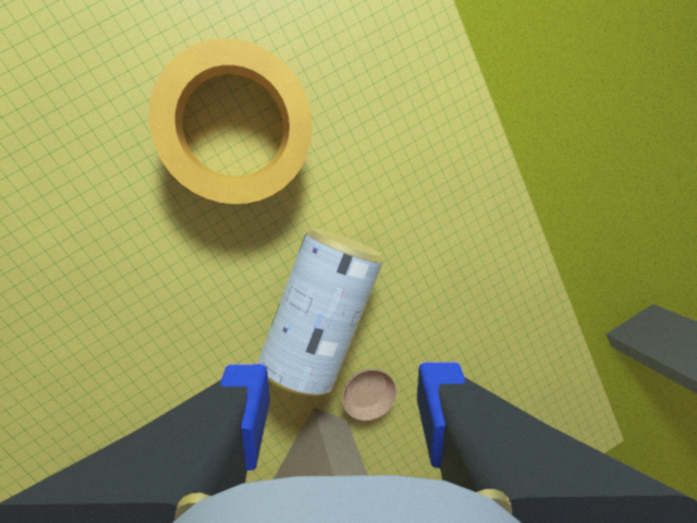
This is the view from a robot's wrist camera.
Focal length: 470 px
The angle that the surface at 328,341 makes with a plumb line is 80 degrees.
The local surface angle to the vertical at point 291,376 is 70 degrees.
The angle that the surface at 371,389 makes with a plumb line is 90 degrees.
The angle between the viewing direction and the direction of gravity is 19 degrees.
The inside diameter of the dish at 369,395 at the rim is 2.0 in.
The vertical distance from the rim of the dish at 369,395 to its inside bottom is 0.5 in.
